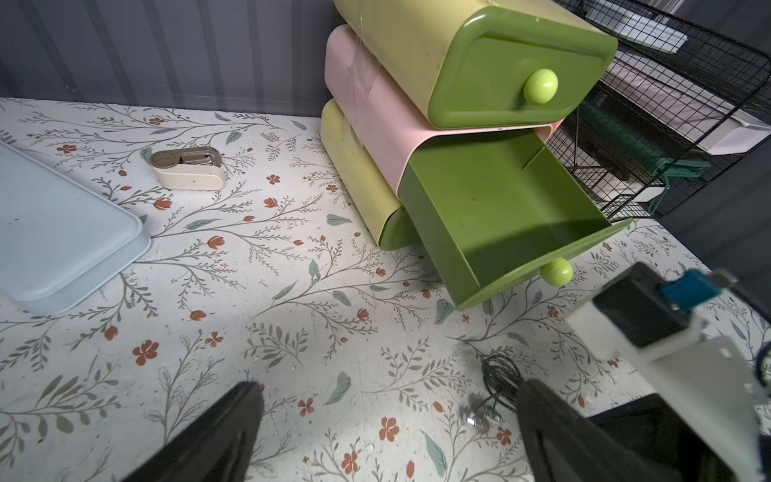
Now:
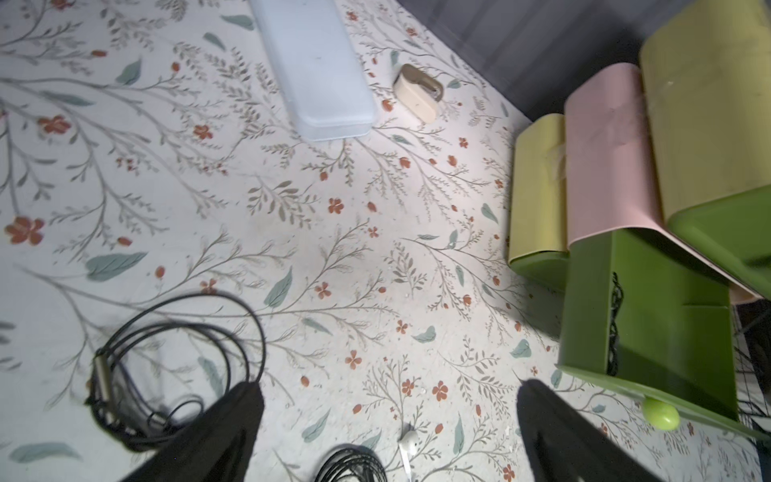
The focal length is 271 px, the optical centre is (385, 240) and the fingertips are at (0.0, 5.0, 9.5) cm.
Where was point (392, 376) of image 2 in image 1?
[325, 470]
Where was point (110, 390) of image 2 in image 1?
out of view
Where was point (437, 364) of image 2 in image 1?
[369, 404]
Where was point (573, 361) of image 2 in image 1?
[460, 297]
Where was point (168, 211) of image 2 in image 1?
out of view
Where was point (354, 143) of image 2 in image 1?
[138, 268]
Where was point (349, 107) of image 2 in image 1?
[89, 243]
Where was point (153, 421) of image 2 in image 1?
out of view
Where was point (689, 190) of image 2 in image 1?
[420, 86]
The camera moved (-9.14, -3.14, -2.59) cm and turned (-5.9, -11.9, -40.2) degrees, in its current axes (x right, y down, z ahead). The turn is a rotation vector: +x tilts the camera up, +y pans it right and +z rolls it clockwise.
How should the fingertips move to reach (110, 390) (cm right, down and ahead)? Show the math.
In image 1: out of view, so can't triangulate
Depth by eye ≈ 16.2 cm
Right of the camera ≈ -16.5 cm
Down from the camera ≈ 8.4 cm
Offset = (right, down, depth) - fingertips = (-16.5, 8.4, 16.2) - (0.0, 5.0, 9.5) = (-16.5, 3.4, 6.7) cm
Is that point where the fingertips would close? no
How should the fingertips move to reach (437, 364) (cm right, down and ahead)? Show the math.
In image 1: (369, 404)
Lens distortion: small
With the camera's turn undone = (369, 404) rotated by (5.9, 11.9, 40.2) degrees = (335, 339)
Parallax in x = 335 - 437 = -102 px
Pixels from centre = 335 - 385 = -50 px
Depth = (focal length × move right - pixels from centre × move ahead) / parallax = (271 × (-9.14) - (-50) × (-2.59)) / (-102) = (-2476.94 - 129.5) / (-102) = -2606.44 / (-102) = 25.6 cm
Right of the camera ≈ 5.0 cm
Down from the camera ≈ 11.0 cm
Offset = (right, down, depth) - fingertips = (5.0, 11.0, 25.6) - (0.0, 5.0, 9.5) = (5.0, 6.0, 16.1) cm
Is that point where the fingertips would close? no
